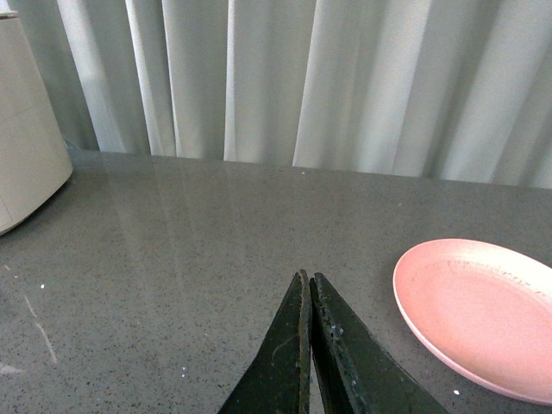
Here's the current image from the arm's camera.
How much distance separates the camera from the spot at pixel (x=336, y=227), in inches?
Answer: 21.3 in
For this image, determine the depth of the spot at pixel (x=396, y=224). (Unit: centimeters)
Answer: 54.9 cm
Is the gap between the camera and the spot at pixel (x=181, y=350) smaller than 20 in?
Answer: yep
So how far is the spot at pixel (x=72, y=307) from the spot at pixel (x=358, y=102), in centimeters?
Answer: 56.6 cm
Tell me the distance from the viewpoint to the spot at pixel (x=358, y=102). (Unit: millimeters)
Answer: 649 mm
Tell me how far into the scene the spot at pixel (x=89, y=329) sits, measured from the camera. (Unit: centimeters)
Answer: 37.5 cm
